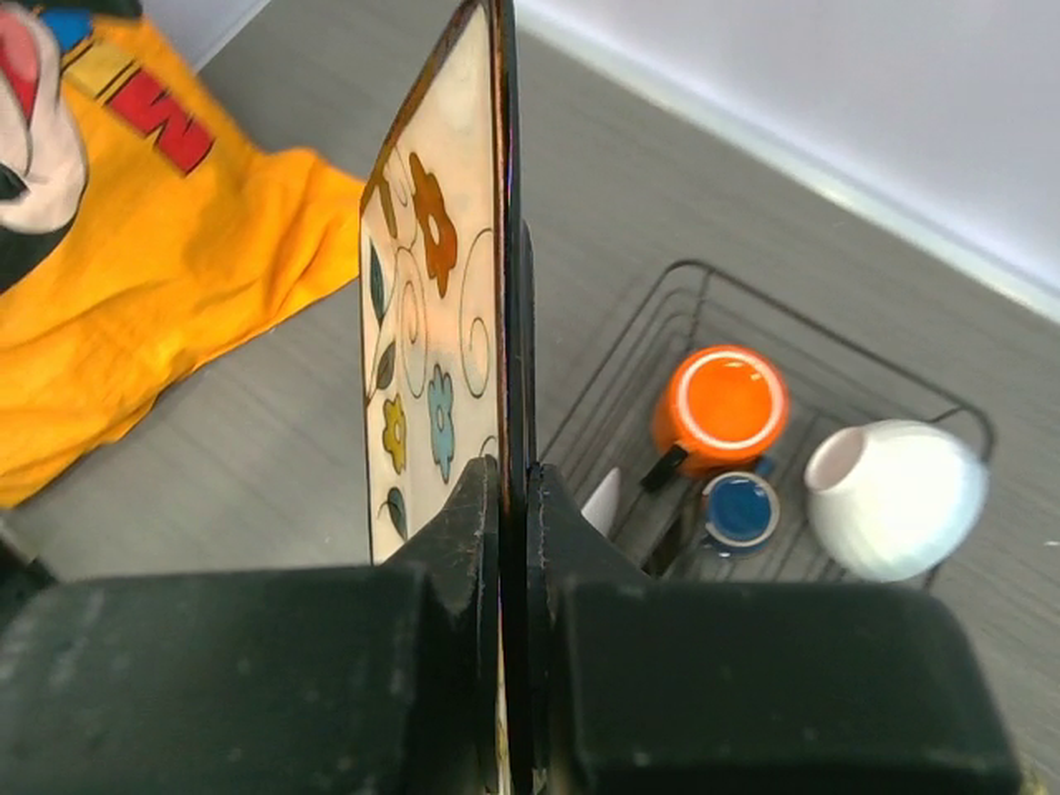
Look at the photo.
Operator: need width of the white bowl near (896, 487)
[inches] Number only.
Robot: 4.3
